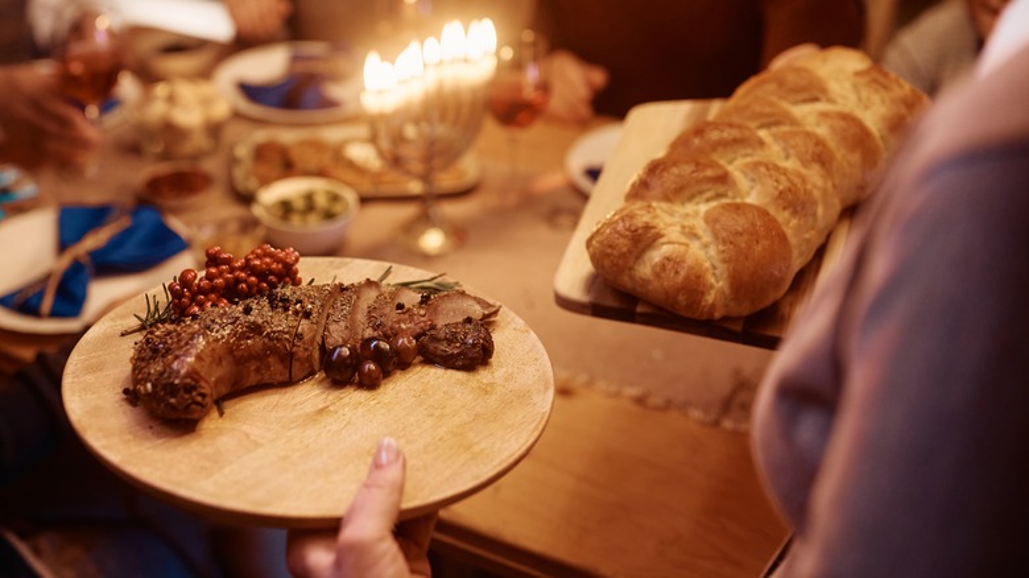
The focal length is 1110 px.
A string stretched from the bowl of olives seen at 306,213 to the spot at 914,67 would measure 84.4 cm.
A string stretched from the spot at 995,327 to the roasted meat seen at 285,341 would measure 44.0 cm.
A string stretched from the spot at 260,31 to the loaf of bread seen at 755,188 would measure 93.2 cm.
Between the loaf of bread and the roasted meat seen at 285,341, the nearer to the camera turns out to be the roasted meat.
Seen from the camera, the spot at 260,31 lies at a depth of 158.5 cm.
